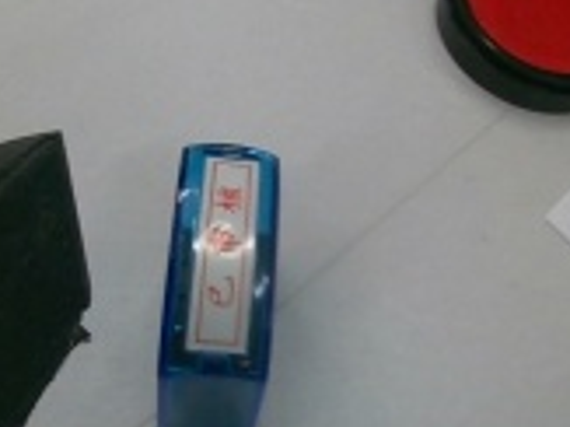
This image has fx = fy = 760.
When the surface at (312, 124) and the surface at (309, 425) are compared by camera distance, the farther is the surface at (312, 124).
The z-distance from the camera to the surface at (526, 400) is 19.1 cm.
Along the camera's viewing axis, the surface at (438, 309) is 20.0 cm out.
